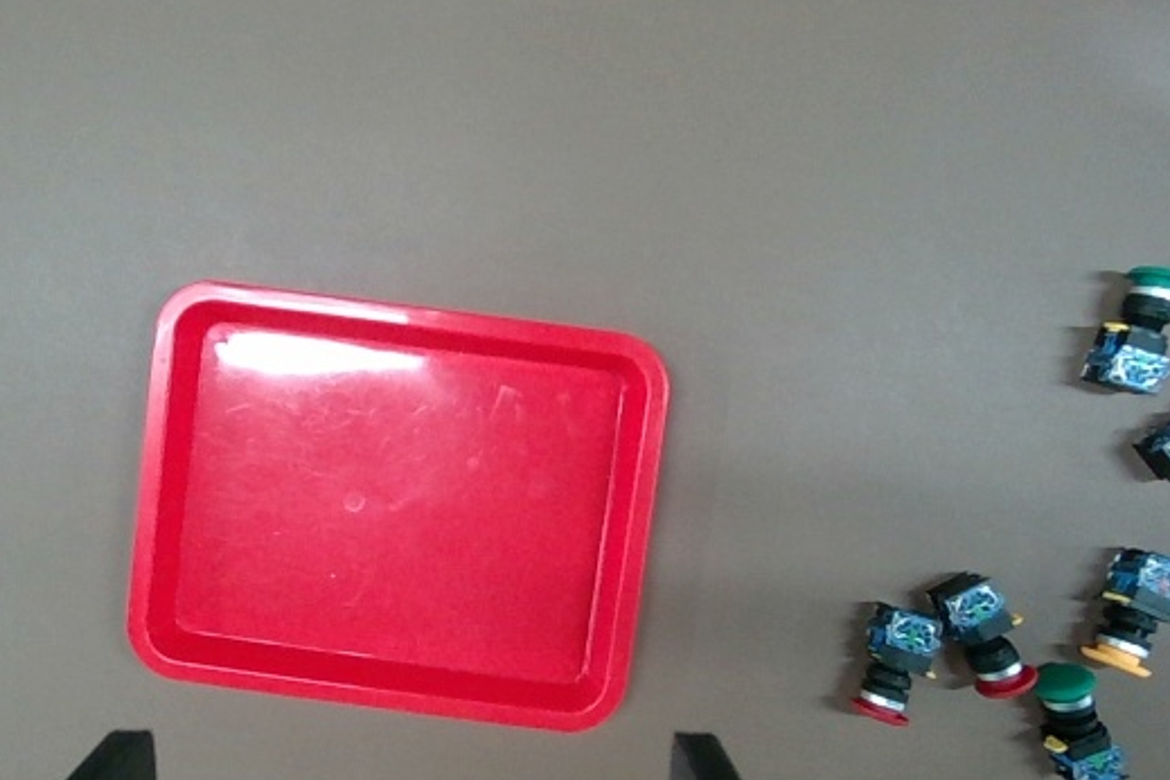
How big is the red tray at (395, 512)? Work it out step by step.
Physical size: about 33.4 cm
Opposite edges: (140, 474), (646, 538)
Size in pixels = sqrt((646 - 140)^2 + (538 - 474)^2) = 510 px
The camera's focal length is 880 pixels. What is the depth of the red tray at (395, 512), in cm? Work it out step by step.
Depth = focal length * physical size / size in pixels = 880 * 33.4 / 510 = 57.6 cm
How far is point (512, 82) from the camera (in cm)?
57.9
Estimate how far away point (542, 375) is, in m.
0.590
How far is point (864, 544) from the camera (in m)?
0.600
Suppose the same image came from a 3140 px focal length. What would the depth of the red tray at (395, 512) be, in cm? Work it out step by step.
Depth = focal length * physical size / size in pixels = 3140 * 33.4 / 510 = 205.6 cm
